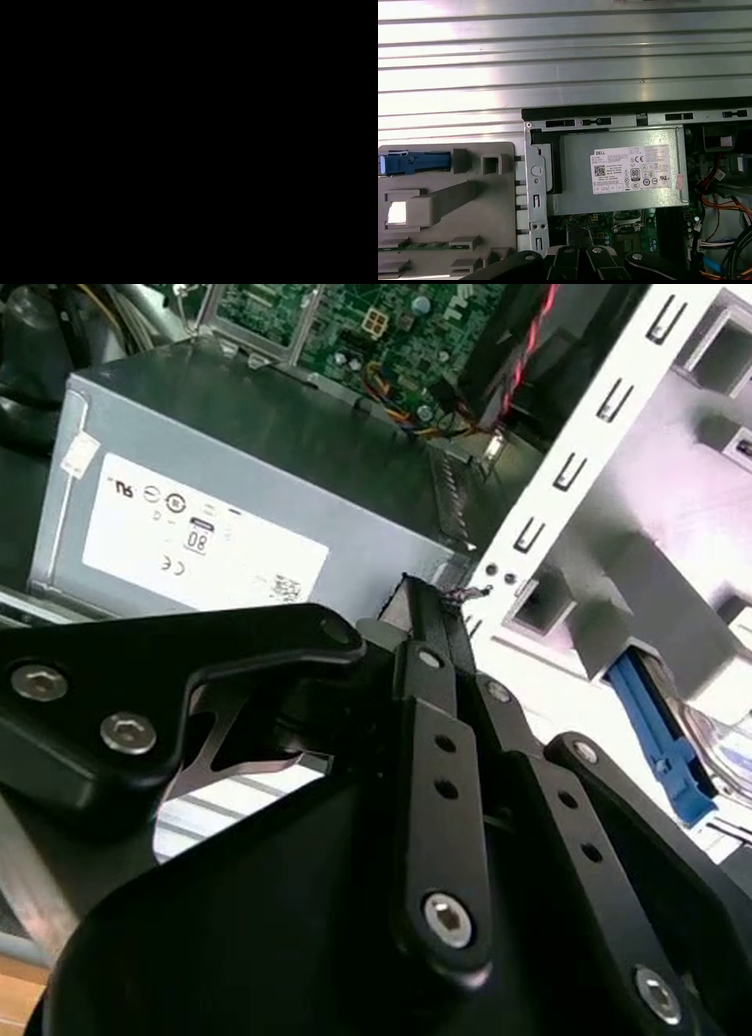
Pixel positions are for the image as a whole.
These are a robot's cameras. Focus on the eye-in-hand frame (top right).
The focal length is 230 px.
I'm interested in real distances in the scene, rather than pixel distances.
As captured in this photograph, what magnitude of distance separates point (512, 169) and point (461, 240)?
0.429 ft

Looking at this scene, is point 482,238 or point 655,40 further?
point 655,40

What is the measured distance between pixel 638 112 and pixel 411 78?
0.367 m

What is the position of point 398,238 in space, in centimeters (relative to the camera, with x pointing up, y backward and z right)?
(-15.0, -35.6, -25.9)

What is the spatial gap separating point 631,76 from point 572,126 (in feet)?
0.737

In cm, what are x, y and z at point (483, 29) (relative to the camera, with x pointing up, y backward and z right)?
(18.6, -37.9, -13.5)

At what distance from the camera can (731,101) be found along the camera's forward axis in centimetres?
21.6

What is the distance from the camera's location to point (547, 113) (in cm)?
21.0

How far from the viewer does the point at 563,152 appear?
0.722 ft

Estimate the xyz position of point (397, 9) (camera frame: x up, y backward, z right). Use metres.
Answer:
(0.218, -0.377, -0.276)

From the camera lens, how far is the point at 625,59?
38.6 cm

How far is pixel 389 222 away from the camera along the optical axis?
1.143ft

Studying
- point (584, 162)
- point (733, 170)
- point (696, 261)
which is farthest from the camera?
point (733, 170)

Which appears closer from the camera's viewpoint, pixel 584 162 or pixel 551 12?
pixel 584 162

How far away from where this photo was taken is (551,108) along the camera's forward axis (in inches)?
8.30

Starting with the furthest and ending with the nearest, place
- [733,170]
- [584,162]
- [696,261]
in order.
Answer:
1. [733,170]
2. [696,261]
3. [584,162]

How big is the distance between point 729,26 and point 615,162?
363mm

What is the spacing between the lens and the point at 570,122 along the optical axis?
21.2 cm

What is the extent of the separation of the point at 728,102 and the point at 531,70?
279 mm

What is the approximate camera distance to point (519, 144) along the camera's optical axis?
37.6 cm

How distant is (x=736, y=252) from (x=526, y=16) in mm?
467

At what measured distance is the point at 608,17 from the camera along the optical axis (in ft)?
1.267

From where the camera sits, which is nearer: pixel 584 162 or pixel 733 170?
pixel 584 162
